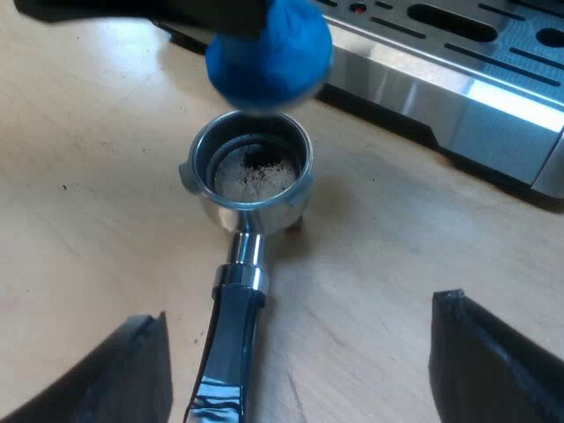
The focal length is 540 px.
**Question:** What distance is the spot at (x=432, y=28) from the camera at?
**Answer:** Around 31.9cm

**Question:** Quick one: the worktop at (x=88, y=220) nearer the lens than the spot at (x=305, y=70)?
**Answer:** No

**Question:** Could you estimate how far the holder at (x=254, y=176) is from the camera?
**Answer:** Around 27.3cm

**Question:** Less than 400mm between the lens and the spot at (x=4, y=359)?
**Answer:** Yes

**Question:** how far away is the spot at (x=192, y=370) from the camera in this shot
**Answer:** Around 26.4cm

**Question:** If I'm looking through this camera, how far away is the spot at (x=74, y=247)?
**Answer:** Around 30.8cm

